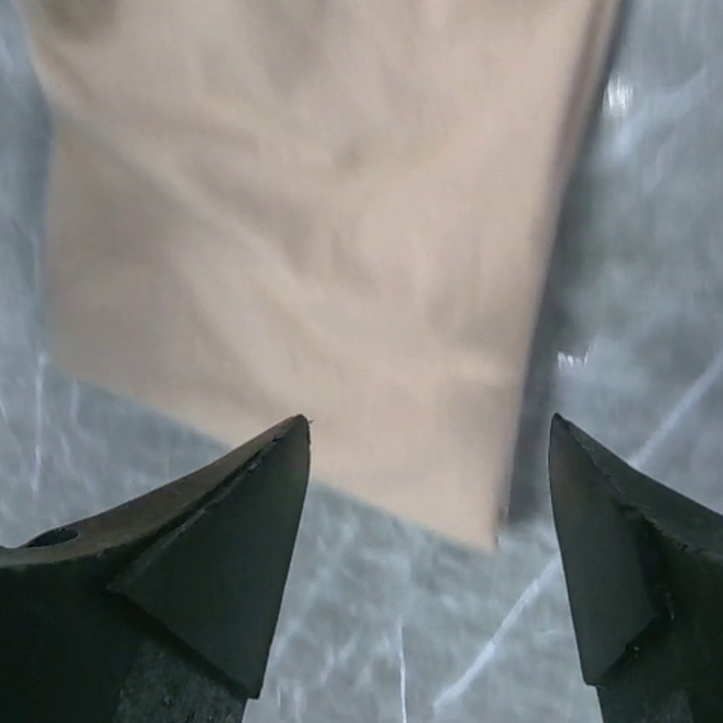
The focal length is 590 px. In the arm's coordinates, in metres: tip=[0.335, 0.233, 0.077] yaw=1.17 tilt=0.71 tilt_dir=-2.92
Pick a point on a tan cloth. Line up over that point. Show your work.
Tan cloth: pixel (303, 207)
Going straight down, the gripper lands at: (501, 373)
Gap right in the picture ≈ -0.084 m
Gap up in the picture ≈ 0.050 m
Picture right, in the arm's axes = (cos(yaw), sin(yaw)) = (cos(1.17), sin(1.17)) = (0.390, 0.921)
Picture up, in the arm's axes = (-sin(yaw), cos(yaw)) = (-0.921, 0.390)
Move = gap right × picture right + gap up × picture up = -0.084 × (0.390, 0.921) + 0.050 × (-0.921, 0.390) = (-0.079, -0.058) m
Goal = tip + move = (0.335, 0.233) + (-0.079, -0.058) = (0.256, 0.175) m
Distance to move = √((-0.079)² + (-0.058)²) = 0.098 m
Lined up before moving (within 0.02 m)? 0.098 ≥ 0.02, so no
